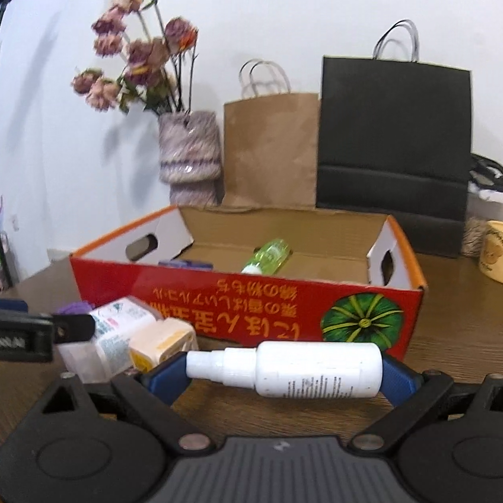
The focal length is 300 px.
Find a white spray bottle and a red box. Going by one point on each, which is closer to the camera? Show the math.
White spray bottle: pixel (302, 368), depth ~ 12.3 cm
Red box: pixel (242, 304), depth ~ 22.1 cm
Comparison: 12.3 < 22.1
Closer: white spray bottle
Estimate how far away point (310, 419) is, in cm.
17.9
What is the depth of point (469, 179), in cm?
38.7
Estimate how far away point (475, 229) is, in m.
0.427
